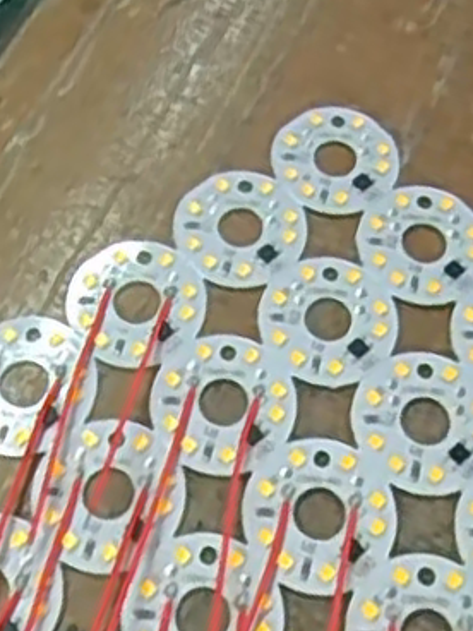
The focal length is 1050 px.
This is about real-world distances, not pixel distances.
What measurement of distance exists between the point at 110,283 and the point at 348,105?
3.05 inches

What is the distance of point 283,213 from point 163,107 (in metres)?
0.043

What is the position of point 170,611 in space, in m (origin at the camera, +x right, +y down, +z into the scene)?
(-0.013, 0.057, 0.211)

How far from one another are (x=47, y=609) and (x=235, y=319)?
0.072 metres

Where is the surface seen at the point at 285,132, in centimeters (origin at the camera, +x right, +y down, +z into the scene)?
(1.2, -4.6, 25.9)

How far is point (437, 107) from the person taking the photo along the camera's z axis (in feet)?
0.871

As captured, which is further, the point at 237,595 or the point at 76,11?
the point at 76,11

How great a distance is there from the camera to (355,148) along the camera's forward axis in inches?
10.15

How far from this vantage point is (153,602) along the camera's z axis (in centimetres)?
21.2

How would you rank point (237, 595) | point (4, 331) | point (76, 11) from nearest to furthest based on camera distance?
1. point (237, 595)
2. point (4, 331)
3. point (76, 11)

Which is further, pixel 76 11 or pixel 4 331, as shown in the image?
pixel 76 11

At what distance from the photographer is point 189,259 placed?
0.796 feet

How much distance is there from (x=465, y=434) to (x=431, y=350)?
2.0cm

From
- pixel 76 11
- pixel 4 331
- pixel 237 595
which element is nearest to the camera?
pixel 237 595

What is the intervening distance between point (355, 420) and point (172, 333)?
0.146 ft

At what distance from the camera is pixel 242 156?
256mm

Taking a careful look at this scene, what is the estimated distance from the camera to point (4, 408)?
22.7 cm

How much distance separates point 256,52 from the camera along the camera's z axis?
270 millimetres

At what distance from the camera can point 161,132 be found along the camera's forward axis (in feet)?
0.849

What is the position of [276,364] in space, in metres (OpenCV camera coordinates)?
(0.009, 0.010, 0.233)

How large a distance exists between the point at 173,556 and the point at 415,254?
0.288 ft

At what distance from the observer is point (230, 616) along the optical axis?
8.31 inches

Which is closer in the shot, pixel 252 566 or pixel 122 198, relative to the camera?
pixel 252 566
